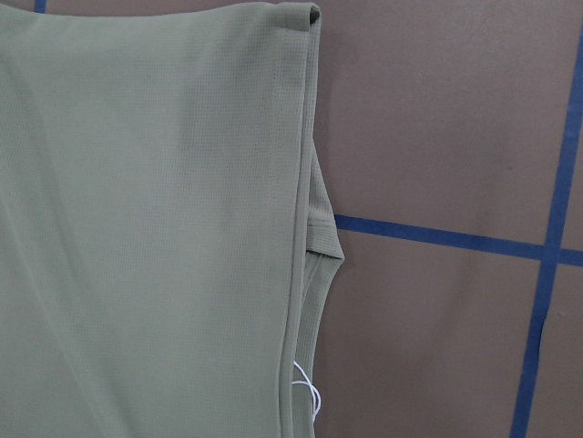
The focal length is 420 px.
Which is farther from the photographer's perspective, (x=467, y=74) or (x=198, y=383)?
(x=198, y=383)

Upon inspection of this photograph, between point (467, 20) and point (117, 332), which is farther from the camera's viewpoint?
point (117, 332)

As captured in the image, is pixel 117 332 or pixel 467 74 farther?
pixel 117 332

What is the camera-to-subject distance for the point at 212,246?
30.2 centimetres

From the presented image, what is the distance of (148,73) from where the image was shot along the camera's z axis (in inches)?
12.25

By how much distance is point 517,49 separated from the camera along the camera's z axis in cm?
27.6

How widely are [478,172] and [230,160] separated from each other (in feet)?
0.558

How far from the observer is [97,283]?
31.6 cm

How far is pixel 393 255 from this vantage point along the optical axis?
28.8cm

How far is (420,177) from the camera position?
0.286 meters

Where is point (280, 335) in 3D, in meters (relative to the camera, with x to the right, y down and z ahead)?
(-0.009, 0.083, 0.298)

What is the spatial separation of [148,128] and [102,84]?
51 millimetres

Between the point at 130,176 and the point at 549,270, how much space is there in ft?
0.978

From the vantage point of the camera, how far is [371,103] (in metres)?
0.289

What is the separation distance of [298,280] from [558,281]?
0.559 ft

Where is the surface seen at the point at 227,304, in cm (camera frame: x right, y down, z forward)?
(-4.6, 6.2, 30.0)

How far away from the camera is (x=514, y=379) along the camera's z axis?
278mm

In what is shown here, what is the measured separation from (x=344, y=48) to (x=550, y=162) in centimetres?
15.6

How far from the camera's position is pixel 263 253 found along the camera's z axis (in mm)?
296

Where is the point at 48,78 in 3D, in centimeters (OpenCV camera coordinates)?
(-18.8, -10.7, 32.3)

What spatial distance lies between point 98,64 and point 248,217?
0.164 m
